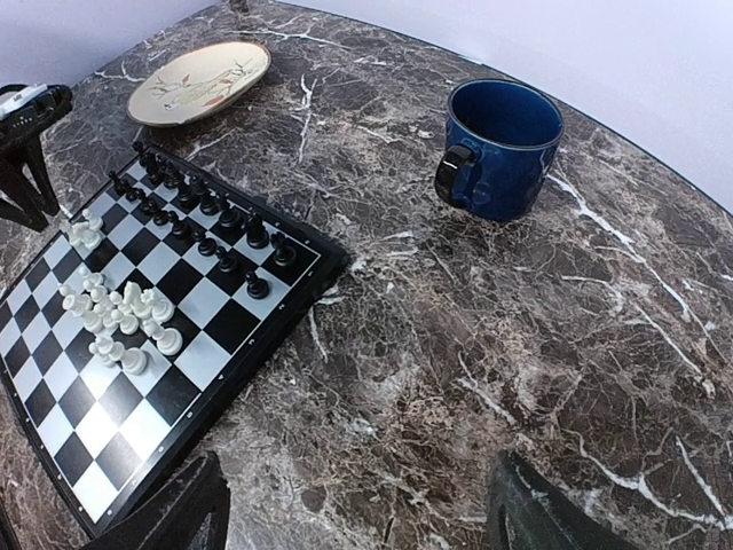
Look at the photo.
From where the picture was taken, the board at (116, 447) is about 218 mm away.
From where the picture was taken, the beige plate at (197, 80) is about 461 mm away.
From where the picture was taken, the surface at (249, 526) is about 205 mm away.
